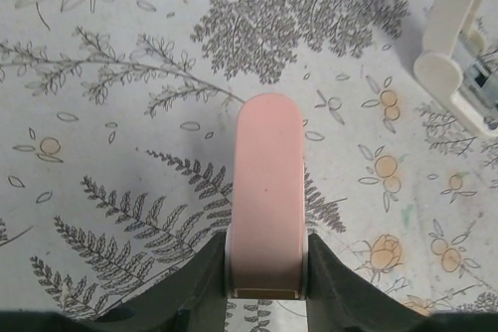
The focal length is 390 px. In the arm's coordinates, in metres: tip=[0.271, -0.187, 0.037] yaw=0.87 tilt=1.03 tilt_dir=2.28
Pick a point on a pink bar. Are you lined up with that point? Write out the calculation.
Pink bar: pixel (267, 216)
Going straight down, the gripper lands at: (265, 242)
Offset right in the picture ≈ -0.008 m
Offset up in the picture ≈ 0.008 m
Picture right, in the arm's axes = (cos(yaw), sin(yaw)) = (cos(0.87), sin(0.87)) = (0.645, 0.764)
Picture up, in the arm's axes = (-sin(yaw), cos(yaw)) = (-0.764, 0.645)
Move = offset right × picture right + offset up × picture up = -0.008 × (0.645, 0.764) + 0.008 × (-0.764, 0.645) = (-0.011, -0.001) m
Goal = tip + move = (0.271, -0.187) + (-0.011, -0.001) = (0.260, -0.188) m
Distance to move = √((-0.011)² + (-0.001)²) = 0.011 m
Lined up (within 0.02 m)? 0.011 < 0.02, so yes
